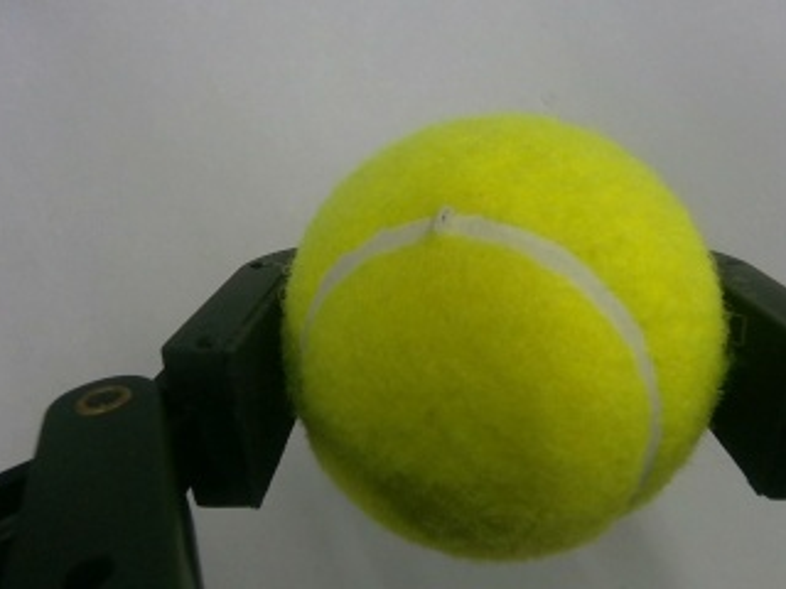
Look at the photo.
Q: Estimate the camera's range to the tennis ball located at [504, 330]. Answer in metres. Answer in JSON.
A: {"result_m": 0.063}
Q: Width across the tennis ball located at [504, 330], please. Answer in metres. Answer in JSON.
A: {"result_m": 0.063}
